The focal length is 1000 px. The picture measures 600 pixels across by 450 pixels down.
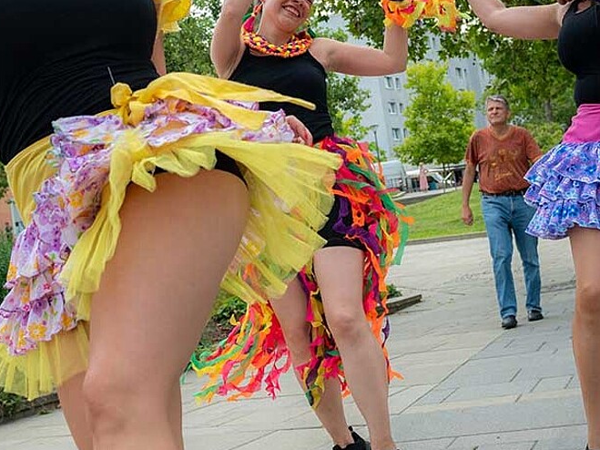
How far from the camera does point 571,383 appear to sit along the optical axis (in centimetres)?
574

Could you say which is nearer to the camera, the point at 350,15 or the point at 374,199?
the point at 374,199

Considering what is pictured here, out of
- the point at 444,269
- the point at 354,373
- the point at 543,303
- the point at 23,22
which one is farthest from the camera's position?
the point at 444,269

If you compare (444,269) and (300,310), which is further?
(444,269)

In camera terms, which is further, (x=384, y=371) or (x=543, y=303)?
(x=543, y=303)

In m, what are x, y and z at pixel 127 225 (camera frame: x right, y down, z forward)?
(-0.33, 0.00, 1.91)

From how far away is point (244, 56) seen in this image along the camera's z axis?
431 cm

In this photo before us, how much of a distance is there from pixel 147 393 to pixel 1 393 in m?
6.33

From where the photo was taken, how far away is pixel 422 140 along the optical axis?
55.4m

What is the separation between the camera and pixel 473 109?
197 feet

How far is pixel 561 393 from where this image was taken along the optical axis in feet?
17.9

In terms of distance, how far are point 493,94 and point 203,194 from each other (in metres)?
11.0

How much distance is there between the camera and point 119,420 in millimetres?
1763

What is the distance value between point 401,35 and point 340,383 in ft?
5.22

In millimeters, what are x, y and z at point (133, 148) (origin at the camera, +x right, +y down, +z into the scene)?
(-316, -147, 1887)

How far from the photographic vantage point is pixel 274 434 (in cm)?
569

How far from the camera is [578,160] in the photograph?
11.0 ft

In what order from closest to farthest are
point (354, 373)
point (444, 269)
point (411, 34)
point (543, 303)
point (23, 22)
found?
point (23, 22), point (354, 373), point (543, 303), point (411, 34), point (444, 269)

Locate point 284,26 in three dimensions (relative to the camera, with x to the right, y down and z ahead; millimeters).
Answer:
(-68, -865, 4294)

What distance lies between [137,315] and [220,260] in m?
0.22

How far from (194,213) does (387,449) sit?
2.11 m

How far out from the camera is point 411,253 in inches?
870

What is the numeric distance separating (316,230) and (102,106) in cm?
64
